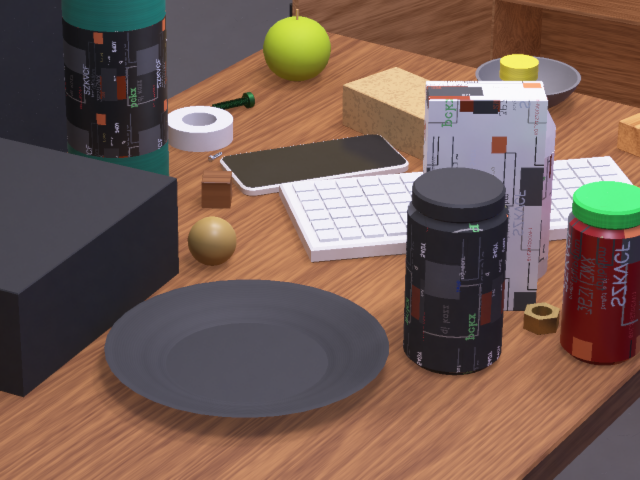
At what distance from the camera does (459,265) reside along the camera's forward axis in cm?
162.2

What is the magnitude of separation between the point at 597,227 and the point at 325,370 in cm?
22.7

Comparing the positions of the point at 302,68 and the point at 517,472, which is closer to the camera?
the point at 517,472

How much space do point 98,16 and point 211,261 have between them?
0.755ft

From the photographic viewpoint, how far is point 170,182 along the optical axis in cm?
176.7

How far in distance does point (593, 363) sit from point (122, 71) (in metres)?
0.482

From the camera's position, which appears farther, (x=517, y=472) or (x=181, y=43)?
(x=181, y=43)

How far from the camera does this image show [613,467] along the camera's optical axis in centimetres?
305.5

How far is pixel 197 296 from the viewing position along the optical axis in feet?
5.728

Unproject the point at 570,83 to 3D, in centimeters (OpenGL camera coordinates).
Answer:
(23.8, 14.9, -213.8)

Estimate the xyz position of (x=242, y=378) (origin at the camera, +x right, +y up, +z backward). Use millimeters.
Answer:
(-57, -102, -1654)

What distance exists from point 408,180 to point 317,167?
0.091 m

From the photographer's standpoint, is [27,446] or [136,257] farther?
[136,257]

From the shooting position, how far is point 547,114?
1763 mm

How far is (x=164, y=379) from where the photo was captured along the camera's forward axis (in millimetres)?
1646

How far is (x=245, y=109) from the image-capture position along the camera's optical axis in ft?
6.951

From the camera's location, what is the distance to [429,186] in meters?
1.633
